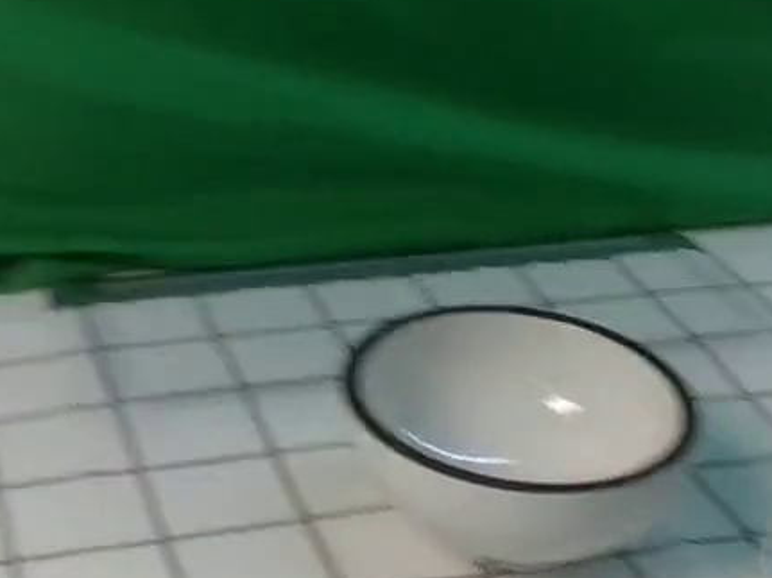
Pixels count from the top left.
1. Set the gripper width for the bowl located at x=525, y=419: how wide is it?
10.3 cm
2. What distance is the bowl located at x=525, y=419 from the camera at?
54.4 cm
